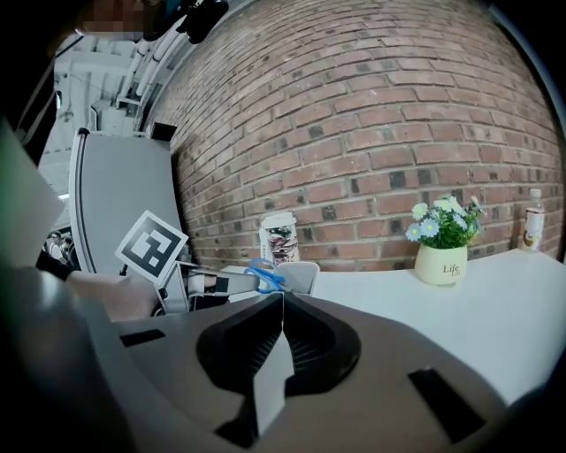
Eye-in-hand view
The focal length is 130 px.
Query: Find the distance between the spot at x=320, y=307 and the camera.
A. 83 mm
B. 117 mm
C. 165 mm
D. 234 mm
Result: A
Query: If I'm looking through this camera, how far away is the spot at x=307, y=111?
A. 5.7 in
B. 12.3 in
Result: B
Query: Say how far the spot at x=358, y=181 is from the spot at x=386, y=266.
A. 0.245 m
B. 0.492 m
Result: A
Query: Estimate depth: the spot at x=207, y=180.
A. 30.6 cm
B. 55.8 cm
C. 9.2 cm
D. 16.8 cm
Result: B
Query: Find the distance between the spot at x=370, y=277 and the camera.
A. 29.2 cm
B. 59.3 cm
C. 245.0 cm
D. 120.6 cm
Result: A
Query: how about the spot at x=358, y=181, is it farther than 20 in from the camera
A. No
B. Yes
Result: A
